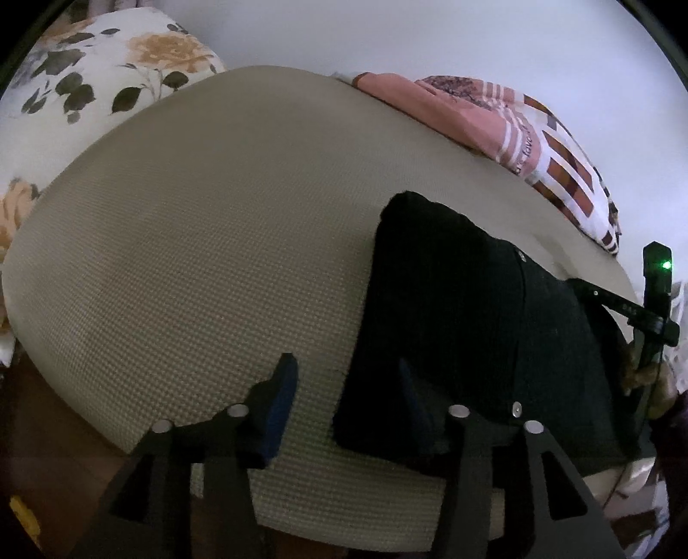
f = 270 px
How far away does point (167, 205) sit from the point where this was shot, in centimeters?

16.4 centimeters.

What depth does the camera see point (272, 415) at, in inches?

3.0 inches.

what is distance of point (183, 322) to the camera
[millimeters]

131 millimeters.

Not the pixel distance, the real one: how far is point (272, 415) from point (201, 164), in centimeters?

22.2 centimeters.

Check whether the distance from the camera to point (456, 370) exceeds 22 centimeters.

No.

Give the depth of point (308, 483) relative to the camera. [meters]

0.109 meters.

